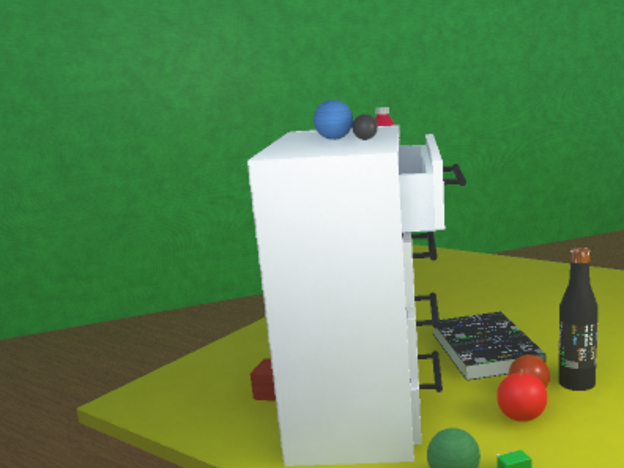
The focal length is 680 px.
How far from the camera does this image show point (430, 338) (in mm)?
1323

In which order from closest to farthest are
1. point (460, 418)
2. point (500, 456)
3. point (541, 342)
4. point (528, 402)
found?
point (500, 456)
point (528, 402)
point (460, 418)
point (541, 342)

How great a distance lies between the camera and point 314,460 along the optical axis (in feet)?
3.092

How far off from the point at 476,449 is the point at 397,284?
237 mm

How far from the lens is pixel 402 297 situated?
0.864 metres

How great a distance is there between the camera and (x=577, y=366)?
104.8cm

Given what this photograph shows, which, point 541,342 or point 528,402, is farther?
point 541,342

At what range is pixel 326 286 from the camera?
34.38 inches

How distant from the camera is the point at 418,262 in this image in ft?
5.952

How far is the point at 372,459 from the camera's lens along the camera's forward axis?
0.931m

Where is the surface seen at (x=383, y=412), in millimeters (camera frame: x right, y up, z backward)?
(97, -243, -910)

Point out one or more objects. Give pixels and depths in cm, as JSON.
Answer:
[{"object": "ball", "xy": [333, 120], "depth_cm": 96.4}, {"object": "book", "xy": [484, 344], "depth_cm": 120.3}, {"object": "charger", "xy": [514, 464], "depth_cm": 85.6}]

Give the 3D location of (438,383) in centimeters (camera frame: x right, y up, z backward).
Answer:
(19.1, -22.6, -100.3)

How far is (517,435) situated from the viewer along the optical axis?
95.4cm

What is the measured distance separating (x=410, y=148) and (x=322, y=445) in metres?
0.488

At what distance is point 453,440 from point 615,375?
0.416 metres

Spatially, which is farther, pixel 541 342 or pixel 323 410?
pixel 541 342

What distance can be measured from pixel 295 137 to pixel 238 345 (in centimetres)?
51.0
